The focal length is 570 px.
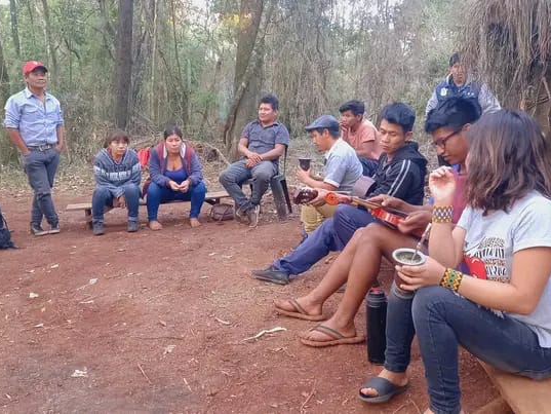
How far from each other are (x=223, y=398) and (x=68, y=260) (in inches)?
110

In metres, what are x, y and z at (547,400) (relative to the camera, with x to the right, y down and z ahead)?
(0.95, 0.67, 2.02)

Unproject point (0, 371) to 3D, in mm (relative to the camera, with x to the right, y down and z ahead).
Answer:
(-1472, 879, 3045)

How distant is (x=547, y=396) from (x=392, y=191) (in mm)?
1467

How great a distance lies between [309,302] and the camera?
3.45m

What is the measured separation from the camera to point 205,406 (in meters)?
2.69

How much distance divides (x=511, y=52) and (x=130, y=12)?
8.30m

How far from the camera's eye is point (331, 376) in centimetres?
285

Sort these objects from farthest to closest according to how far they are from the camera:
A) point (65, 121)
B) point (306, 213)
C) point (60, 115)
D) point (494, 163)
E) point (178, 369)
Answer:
point (65, 121), point (60, 115), point (306, 213), point (178, 369), point (494, 163)

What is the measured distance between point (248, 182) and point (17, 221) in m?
2.90

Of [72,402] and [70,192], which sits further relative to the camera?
[70,192]

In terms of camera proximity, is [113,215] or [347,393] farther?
[113,215]

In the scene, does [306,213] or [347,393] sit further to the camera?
[306,213]

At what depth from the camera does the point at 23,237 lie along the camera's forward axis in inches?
239

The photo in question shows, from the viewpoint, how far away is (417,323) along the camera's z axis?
6.98 feet

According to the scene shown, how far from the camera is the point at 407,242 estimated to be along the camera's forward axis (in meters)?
2.94

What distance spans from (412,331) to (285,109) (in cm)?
914

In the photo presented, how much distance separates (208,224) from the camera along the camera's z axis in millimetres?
6359

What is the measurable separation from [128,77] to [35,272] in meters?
7.14

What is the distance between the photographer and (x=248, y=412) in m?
2.61

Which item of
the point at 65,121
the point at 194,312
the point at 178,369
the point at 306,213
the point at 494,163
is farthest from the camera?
the point at 65,121

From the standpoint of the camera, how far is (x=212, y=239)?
5526 millimetres

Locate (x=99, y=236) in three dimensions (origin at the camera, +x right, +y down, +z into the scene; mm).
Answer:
(-1826, 308, 5904)
